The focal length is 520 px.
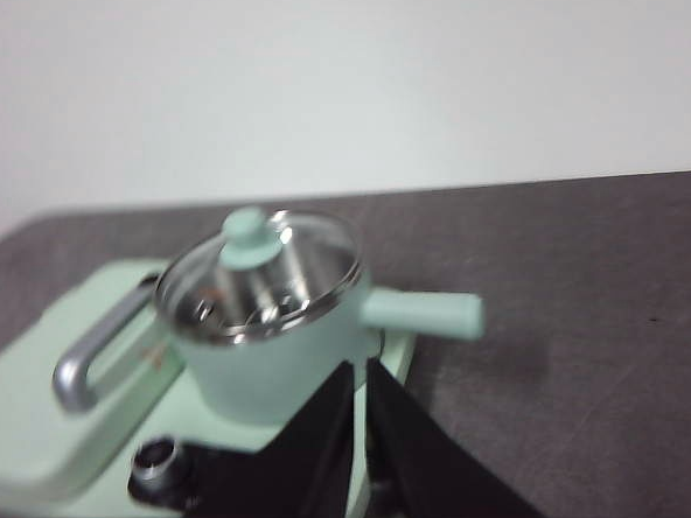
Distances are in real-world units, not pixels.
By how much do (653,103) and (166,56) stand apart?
2.217ft

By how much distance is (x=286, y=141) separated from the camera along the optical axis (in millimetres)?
821

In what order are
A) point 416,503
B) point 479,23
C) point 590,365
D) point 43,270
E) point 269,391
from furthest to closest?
point 43,270 → point 479,23 → point 590,365 → point 269,391 → point 416,503

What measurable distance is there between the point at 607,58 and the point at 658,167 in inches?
6.28

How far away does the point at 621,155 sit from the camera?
2.232ft

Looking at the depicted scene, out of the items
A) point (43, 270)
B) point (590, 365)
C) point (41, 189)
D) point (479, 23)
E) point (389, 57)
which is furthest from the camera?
point (41, 189)

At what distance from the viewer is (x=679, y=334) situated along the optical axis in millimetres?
441

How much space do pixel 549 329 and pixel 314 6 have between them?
506 mm

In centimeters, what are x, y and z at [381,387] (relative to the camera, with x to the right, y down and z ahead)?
(0.7, 2.6, 10.5)

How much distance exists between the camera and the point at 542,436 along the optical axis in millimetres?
388

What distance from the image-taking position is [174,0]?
746mm

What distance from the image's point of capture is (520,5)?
0.626 metres

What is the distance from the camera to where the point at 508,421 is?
406 millimetres

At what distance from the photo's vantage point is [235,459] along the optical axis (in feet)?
1.178

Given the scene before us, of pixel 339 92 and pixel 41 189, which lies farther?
pixel 41 189

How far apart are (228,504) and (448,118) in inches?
28.02

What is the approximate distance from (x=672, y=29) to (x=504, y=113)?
20.5 cm

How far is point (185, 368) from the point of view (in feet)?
1.490

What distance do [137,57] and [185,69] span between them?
0.081 m

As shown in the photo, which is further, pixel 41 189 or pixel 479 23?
pixel 41 189

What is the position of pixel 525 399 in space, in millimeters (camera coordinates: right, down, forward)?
(144, 112, 420)

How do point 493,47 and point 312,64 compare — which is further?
point 312,64

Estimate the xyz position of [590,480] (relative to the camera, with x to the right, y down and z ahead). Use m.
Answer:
(0.164, 0.148, 0.353)
